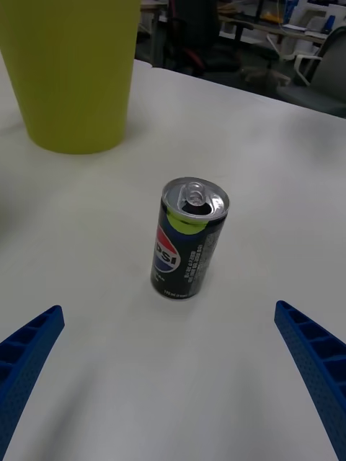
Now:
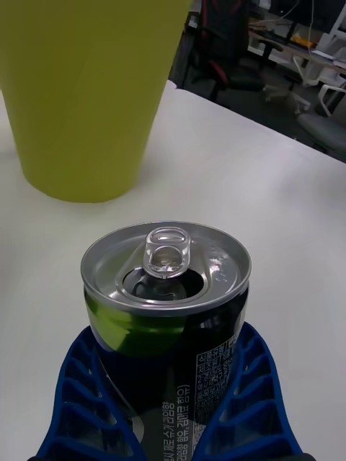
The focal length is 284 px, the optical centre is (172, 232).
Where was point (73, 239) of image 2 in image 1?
[77, 179]
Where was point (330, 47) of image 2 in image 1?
[301, 19]
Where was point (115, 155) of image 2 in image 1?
[101, 109]
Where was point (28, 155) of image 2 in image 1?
[31, 118]
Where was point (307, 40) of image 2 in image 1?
[276, 15]
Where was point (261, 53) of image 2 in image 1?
[233, 36]
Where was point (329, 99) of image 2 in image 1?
[306, 68]
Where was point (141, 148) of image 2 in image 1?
[122, 104]
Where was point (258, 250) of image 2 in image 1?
[232, 175]
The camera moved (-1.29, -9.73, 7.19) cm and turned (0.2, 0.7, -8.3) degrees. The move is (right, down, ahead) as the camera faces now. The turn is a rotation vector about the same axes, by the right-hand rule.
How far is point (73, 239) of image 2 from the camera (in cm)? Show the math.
In image 1: (77, 179)
Lens distortion: small
Without the rotation = (77, 179) rotated by (-0.2, -0.7, 8.3) degrees = (82, 166)
Parallax in y = 166 − 239 = -73 px
Pixels from centre = 166 − 232 = -66 px
Depth = (focal length × move down − pixels from centre × move ahead) ÷ parallax = (284 × (-9.73) − (-66) × 7.19) ÷ (-73) = (-2763.32 − (-474.54)) ÷ (-73) = -2288.78 ÷ (-73) = 31.4 cm
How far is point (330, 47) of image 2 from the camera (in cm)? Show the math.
In image 1: (301, 19)
Lens distortion: small
Without the rotation = (301, 19) rotated by (-0.2, -0.7, 8.3) degrees = (326, 42)
Parallax in y = 42 − 47 = -5 px, too small to triangulate
Depth ≈ 293.1 cm
